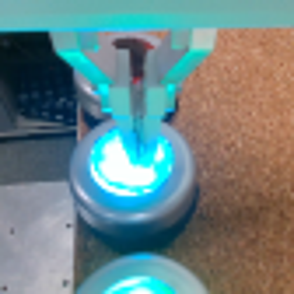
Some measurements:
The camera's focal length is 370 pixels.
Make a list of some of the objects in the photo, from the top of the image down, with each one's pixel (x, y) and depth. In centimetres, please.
1. black laptop keyboard: [43, 92]; 193.0 cm
2. round silver push light: [120, 197]; 17.4 cm
3. metal plate: [36, 222]; 69.1 cm
4. round silver push light: [148, 274]; 15.8 cm

